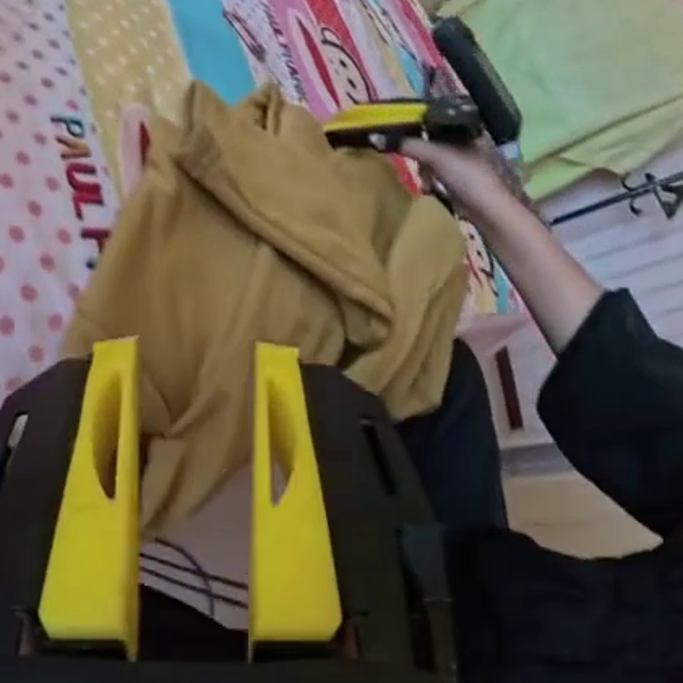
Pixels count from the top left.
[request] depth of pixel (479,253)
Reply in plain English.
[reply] It's 84.0 cm away.
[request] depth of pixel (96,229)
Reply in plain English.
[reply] It's 22.3 cm away.
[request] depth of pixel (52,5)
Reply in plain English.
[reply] It's 23.4 cm away.
